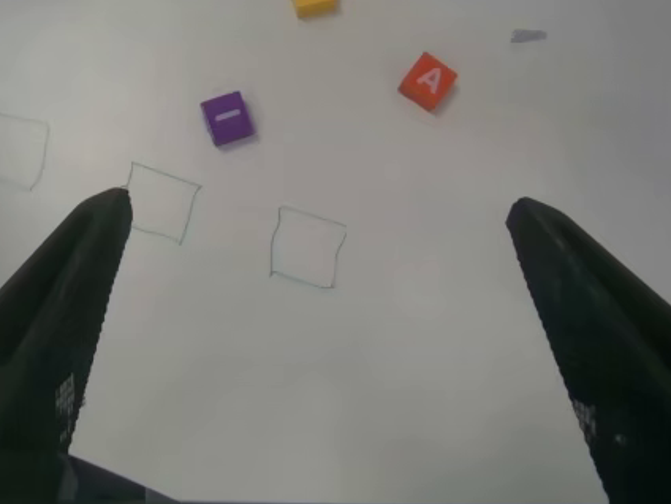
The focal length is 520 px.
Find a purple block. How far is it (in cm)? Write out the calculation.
Position in the image: (228, 122)
Edges: (220, 98), (234, 140)
Span in pixels = √((234 - 220)² + (140 - 98)²) = 44 px
Physical span ≈ 3.1 cm
Depth = focal length · physical span / span in pixels = 520 · 3.1 / 44 = 36.6 cm
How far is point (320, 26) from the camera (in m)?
0.386
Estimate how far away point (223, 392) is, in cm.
35.4
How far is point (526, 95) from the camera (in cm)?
38.5
